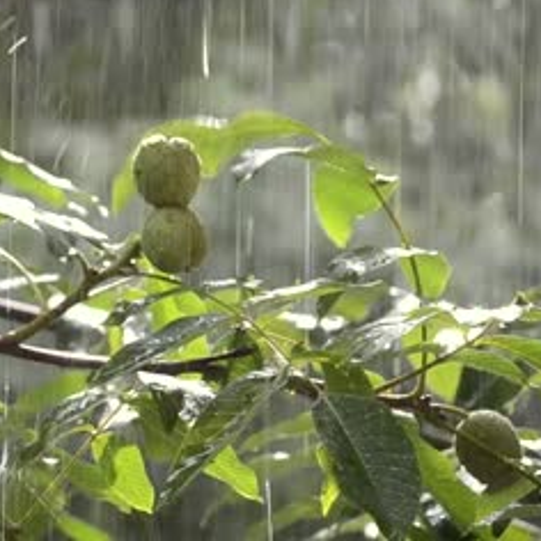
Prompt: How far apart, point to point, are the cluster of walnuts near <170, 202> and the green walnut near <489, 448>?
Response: It's about 23.1 centimeters.

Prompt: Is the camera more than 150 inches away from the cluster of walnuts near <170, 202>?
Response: No.

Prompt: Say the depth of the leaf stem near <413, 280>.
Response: Depth: 172.8 centimeters.

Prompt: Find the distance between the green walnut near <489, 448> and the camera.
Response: I'd estimate 163.0 centimeters.

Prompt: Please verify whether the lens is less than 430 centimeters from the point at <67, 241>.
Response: Yes.

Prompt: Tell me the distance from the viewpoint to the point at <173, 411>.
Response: I'd estimate 159.1 centimeters.

